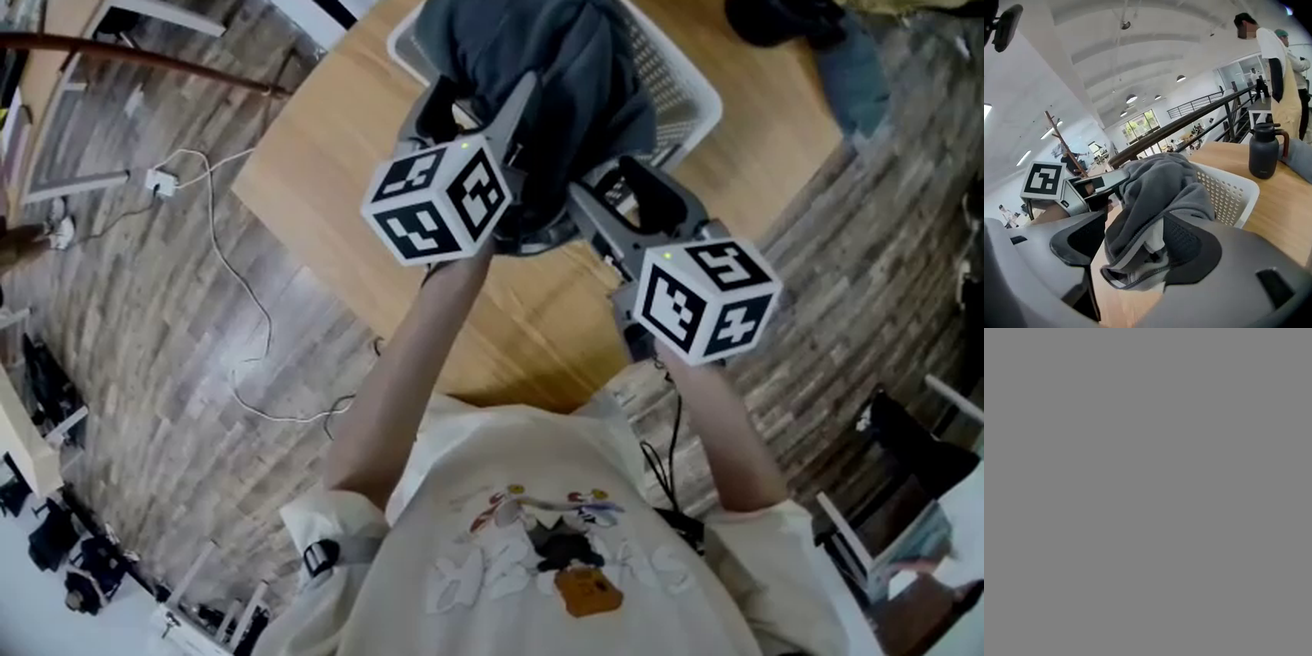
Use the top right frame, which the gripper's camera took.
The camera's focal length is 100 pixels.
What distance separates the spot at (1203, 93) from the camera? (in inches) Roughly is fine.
Around 170 inches
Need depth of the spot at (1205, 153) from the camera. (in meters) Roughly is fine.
Around 0.67 meters
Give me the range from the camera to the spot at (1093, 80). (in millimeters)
Around 2447 millimeters
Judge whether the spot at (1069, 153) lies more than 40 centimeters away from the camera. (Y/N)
Y
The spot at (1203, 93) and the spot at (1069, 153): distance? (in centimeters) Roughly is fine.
Around 640 centimeters
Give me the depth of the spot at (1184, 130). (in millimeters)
Around 6759 millimeters
